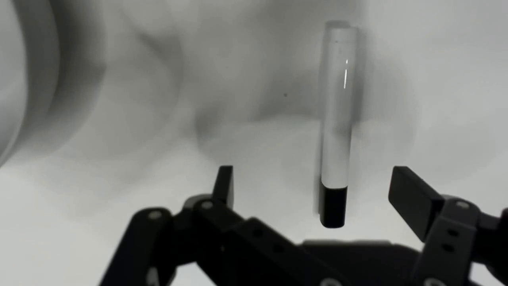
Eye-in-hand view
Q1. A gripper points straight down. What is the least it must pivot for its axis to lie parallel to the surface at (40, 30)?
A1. 14 deg

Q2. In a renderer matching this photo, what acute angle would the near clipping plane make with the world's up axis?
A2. 68 deg

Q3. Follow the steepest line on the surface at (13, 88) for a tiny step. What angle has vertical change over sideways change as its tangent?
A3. 12 deg

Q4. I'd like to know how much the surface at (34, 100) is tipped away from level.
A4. 79 deg

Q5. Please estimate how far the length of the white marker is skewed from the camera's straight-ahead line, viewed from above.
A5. 2 deg

